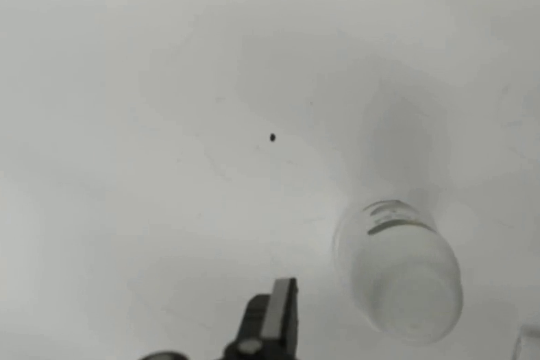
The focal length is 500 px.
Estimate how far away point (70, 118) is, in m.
0.207
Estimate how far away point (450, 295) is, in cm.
14.3
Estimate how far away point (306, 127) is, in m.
0.206
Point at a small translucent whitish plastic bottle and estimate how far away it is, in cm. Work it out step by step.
Position in the image: (395, 260)
Edges: (353, 300), (445, 241)
Span in pixels = sqrt((445 - 353)^2 + (300 - 241)^2) = 109 px
Actual span: about 3.3 cm
Depth = focal length * actual span / span in pixels = 500 * 3.3 / 109 = 15.1 cm
